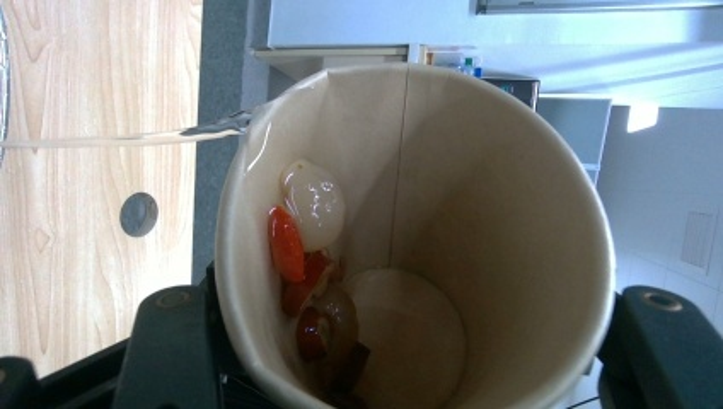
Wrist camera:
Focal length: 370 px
Question: Next, the distance between the tilted beige paper cup at (410, 230) and the point at (159, 150). Report lengths in millimetres. A rough figure will do. Format: JSON
Answer: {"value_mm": 371}

Question: nearer the camera? the tilted beige paper cup at (410, 230) or the point at (159, 150)
Format: JSON
Answer: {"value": "tilted beige paper cup at (410, 230)"}

Question: Give me the range from the camera to the point at (667, 51). Report lengths in millimetres. A rough figure will do. Format: JSON
Answer: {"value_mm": 1249}

Question: Tell me how much more distant the point at (650, 254) is than the point at (89, 208). Report lengths in millimetres. A rough figure will do. Format: JSON
Answer: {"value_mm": 1900}

